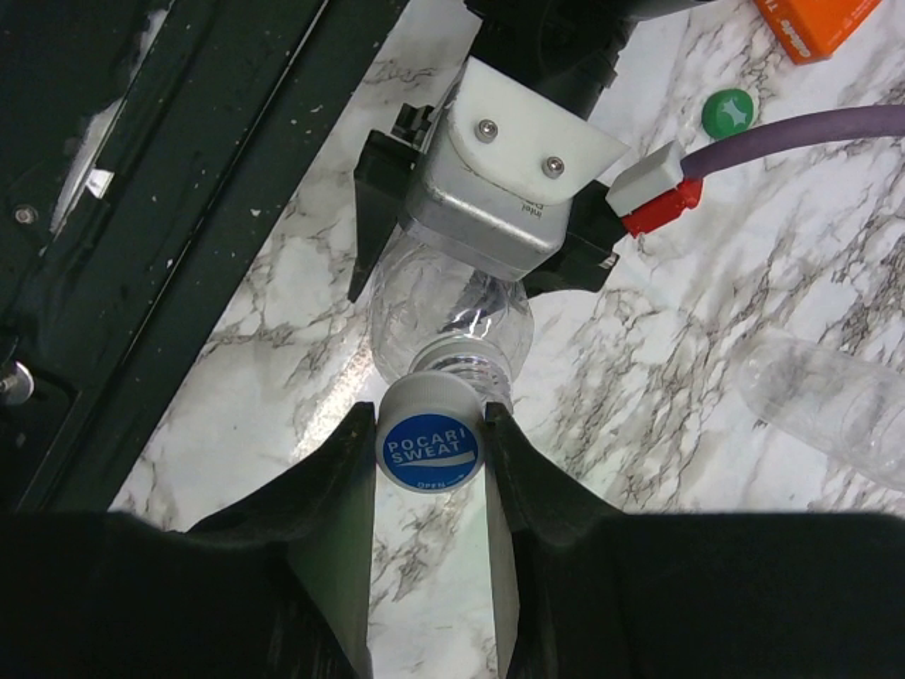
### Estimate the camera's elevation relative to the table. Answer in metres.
0.349

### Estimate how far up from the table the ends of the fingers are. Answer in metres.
0.212

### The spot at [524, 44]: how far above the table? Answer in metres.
0.132

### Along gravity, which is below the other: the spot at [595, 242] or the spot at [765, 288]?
spot at [765, 288]

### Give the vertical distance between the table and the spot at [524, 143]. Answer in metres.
0.203

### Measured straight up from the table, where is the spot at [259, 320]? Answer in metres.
0.000

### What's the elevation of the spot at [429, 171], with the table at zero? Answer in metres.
0.207

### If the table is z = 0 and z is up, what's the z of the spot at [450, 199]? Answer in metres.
0.211

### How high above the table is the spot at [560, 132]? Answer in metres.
0.199

